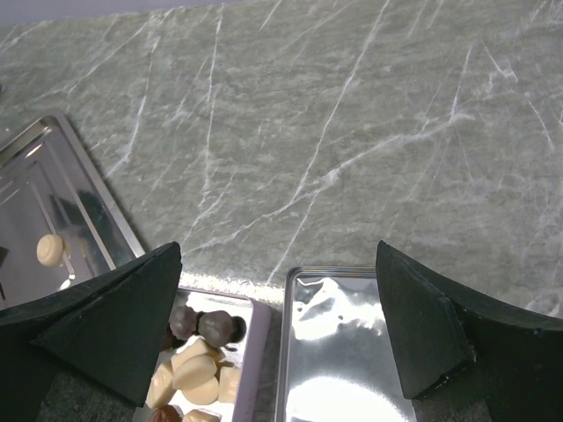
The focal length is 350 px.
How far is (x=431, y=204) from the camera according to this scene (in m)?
0.32

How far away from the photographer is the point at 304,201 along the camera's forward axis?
13.85 inches

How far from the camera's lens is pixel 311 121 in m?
0.39

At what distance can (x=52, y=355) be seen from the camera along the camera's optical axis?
70mm

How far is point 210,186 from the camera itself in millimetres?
386

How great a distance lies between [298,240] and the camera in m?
0.34

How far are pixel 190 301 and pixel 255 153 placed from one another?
0.17 meters

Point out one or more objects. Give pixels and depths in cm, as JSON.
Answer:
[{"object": "tin", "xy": [338, 352], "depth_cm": 29.2}]

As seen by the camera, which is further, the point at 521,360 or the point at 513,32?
the point at 513,32

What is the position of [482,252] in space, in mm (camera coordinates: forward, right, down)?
(293, 166, 37)

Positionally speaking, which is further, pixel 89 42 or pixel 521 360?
pixel 89 42

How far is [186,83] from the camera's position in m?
0.46

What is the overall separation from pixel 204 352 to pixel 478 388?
0.883 feet

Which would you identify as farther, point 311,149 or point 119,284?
point 311,149

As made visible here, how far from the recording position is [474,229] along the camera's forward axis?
0.990ft

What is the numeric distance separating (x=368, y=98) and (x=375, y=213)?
13.6 centimetres

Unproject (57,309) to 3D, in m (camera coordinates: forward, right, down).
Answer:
(0.076, -0.052, 0.022)

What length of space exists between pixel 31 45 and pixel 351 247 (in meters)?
0.65
